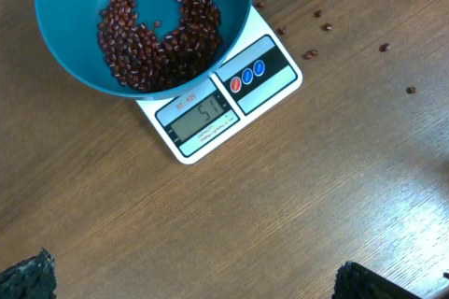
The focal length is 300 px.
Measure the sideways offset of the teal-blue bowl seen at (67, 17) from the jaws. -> 12.5 cm left
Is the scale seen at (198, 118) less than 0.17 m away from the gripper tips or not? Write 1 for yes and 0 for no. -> 0
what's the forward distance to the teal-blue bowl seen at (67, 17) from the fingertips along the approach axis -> 24.8 cm
